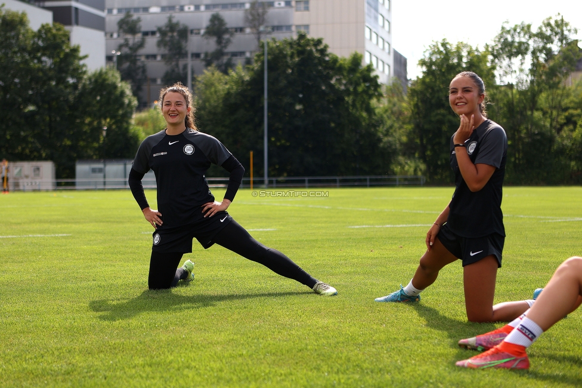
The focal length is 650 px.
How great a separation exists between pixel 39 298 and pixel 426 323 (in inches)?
119

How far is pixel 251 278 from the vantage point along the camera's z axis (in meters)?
6.13

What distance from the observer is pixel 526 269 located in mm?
6496

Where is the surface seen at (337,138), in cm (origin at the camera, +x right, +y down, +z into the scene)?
(358, -426, 4934)

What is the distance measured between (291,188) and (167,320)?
36.9 m

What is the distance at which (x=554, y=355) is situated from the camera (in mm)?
3408

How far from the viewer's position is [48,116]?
48250 mm

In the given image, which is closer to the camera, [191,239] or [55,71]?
[191,239]

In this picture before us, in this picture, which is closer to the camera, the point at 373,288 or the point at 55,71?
the point at 373,288

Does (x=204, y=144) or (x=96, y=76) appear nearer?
(x=204, y=144)

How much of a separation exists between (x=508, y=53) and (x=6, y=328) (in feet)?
172

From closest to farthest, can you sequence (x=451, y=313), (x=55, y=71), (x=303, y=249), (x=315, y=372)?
(x=315, y=372), (x=451, y=313), (x=303, y=249), (x=55, y=71)

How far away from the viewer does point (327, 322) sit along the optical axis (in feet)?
13.8

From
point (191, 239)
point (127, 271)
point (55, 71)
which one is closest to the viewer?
point (191, 239)

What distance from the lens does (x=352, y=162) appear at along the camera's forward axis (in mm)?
50656

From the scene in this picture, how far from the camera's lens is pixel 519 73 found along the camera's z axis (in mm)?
51844

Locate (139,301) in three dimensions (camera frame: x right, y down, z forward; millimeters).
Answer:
(-1170, 830, 4980)

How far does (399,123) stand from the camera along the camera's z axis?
53.8 metres

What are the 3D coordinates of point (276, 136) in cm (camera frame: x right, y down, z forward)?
(-107, -433, 4909)

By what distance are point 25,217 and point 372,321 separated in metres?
12.8

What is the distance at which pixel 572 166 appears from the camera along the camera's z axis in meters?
49.6

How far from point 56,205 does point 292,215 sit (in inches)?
397

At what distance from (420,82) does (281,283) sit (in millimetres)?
48365
